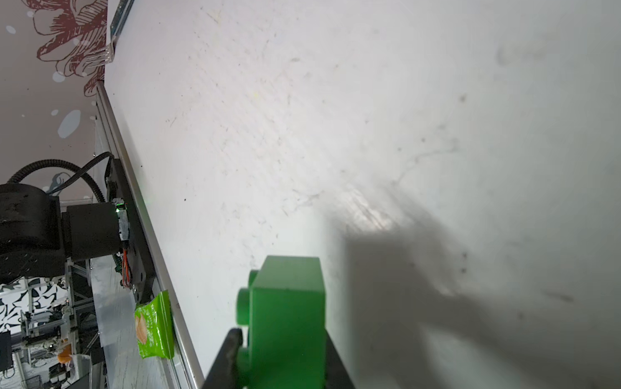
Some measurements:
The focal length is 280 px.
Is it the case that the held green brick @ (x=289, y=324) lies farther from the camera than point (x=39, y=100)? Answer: No
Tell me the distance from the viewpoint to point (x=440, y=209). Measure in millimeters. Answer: 83
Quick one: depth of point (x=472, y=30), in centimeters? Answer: 7.3
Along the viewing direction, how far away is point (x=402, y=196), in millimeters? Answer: 90
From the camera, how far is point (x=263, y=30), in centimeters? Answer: 12.9
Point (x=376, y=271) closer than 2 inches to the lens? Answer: No
